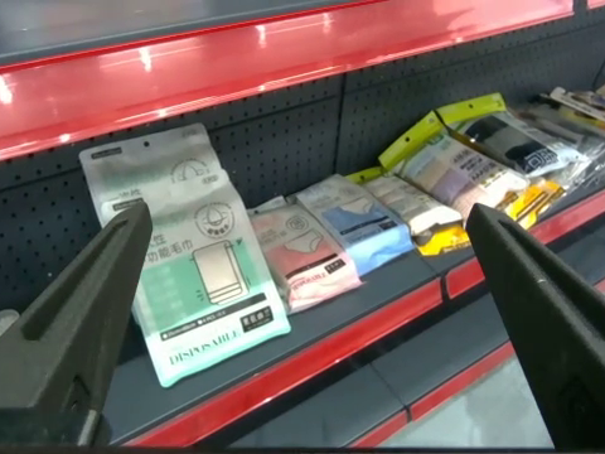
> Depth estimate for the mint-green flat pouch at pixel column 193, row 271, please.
Around 52.5 centimetres.
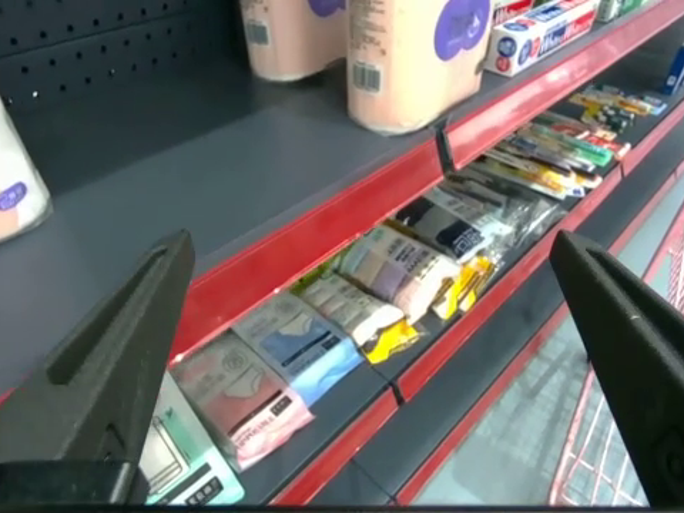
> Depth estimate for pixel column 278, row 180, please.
Around 36.0 centimetres.
